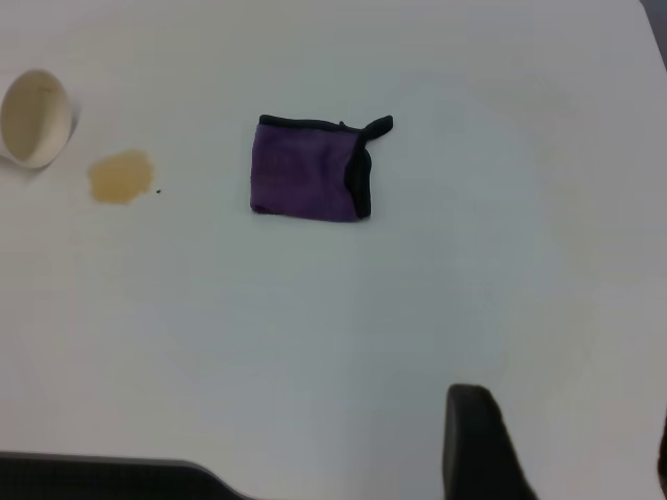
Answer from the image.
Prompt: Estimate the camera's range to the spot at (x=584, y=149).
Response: I'd say 632 mm.

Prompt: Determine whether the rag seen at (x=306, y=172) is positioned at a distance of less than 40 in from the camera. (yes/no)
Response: Yes

